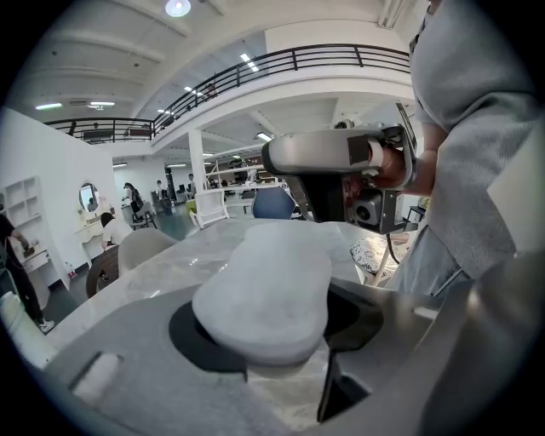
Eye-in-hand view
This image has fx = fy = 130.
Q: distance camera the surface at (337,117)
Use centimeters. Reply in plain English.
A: The depth of the surface at (337,117) is 292.5 centimeters.
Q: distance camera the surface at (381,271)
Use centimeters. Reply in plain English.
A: The depth of the surface at (381,271) is 54.3 centimeters.
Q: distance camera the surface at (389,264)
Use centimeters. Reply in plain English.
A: The depth of the surface at (389,264) is 59.7 centimeters.
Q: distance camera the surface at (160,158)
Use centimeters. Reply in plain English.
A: The depth of the surface at (160,158) is 423.8 centimeters.
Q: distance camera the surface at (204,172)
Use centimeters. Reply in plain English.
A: The depth of the surface at (204,172) is 319.6 centimeters.
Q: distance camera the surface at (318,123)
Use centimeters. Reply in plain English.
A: The depth of the surface at (318,123) is 358.1 centimeters.
